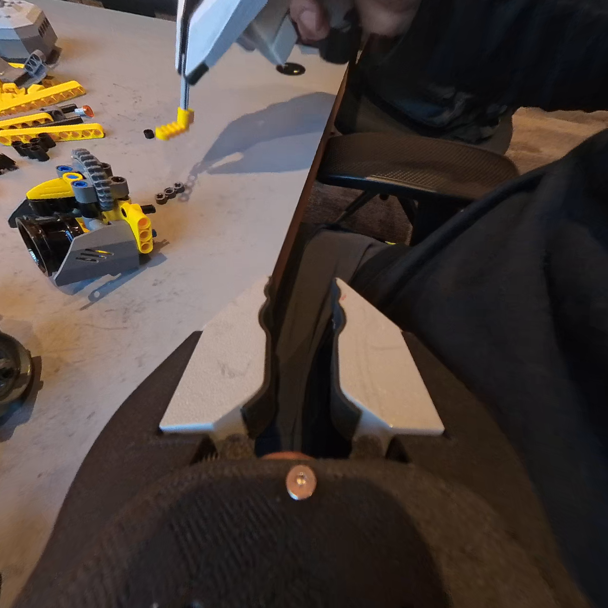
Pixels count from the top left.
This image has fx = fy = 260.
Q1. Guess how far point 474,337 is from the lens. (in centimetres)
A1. 12.4

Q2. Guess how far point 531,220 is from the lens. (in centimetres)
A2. 14.0

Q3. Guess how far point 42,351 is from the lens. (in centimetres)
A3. 12.7

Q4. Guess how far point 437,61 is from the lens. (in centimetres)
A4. 22.3

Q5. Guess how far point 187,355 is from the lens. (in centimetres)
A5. 8.3

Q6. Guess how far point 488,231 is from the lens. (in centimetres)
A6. 15.6

